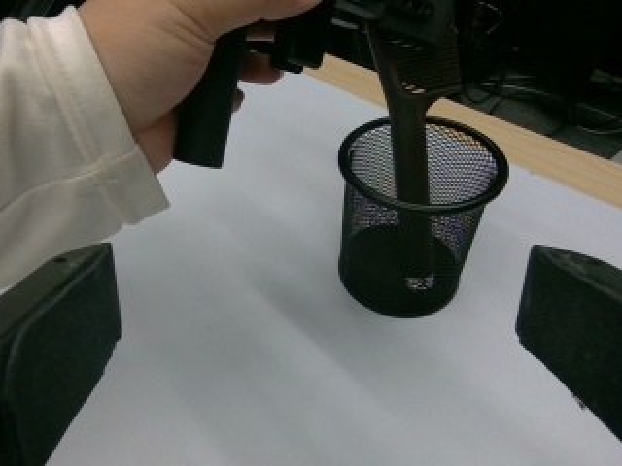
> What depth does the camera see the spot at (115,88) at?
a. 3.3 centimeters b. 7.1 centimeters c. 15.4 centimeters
c. 15.4 centimeters
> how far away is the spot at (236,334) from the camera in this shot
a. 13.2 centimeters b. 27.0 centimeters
b. 27.0 centimeters
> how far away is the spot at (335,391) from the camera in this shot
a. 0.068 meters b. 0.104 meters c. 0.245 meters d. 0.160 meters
c. 0.245 meters
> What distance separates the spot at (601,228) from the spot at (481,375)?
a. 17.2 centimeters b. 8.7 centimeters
a. 17.2 centimeters
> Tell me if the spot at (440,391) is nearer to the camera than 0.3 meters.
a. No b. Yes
b. Yes
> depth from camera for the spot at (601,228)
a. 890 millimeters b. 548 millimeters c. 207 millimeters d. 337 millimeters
d. 337 millimeters
